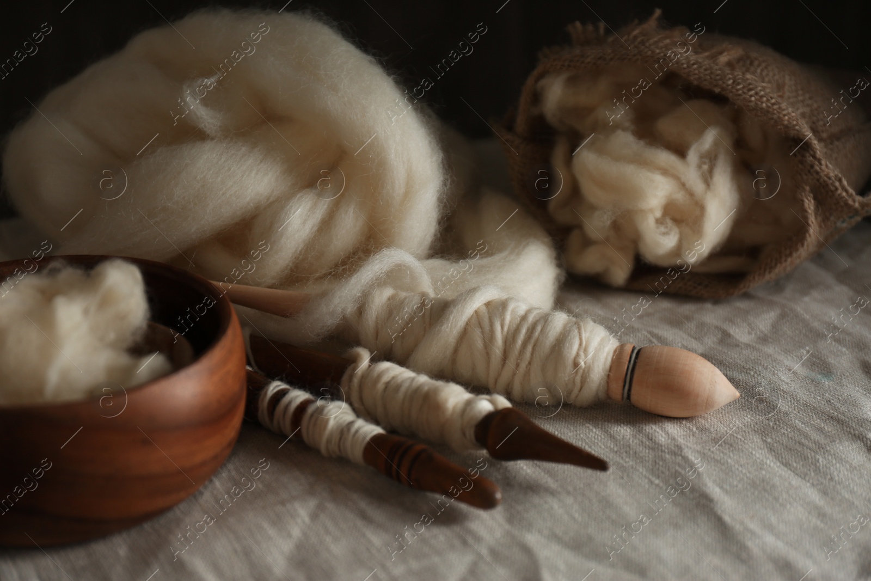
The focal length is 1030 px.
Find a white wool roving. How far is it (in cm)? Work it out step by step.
Pixel: (658, 177)
Endpoints: (544, 114), (795, 229)
Span in pixels = √((795 − 544)² + (229 − 114)²) = 276 px
Real span ≈ 15.0 cm
Depth = focal length × real span / span in pixels = 1030 × 15.0 / 276 = 56.0 cm
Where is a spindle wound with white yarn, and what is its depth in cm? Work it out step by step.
Pixel: (493, 359)
Endpoints: (228, 293), (734, 387)
Span in pixels = √((734 − 228)² + (387 − 293)²) = 515 px
Real span ≈ 23.2 cm
Depth = focal length × real span / span in pixels = 1030 × 23.2 / 515 = 46.4 cm
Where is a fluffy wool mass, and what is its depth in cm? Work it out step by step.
Pixel: (304, 197)
Endpoints: (56, 89), (613, 341)
Span in pixels = √((613 − 56)² + (341 − 89)²) = 611 px
Real span ≈ 31.5 cm
Depth = focal length × real span / span in pixels = 1030 × 31.5 / 611 = 53.1 cm
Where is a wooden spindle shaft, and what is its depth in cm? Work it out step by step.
Pixel: (640, 383)
Endpoints: (213, 283), (736, 392)
Span in pixels = √((736 − 213)² + (392 − 283)²) = 534 px
Real span ≈ 23.6 cm
Depth = focal length × real span / span in pixels = 1030 × 23.6 / 534 = 45.5 cm
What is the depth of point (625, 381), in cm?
46.0
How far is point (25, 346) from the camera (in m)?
0.393
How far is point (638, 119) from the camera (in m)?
0.578
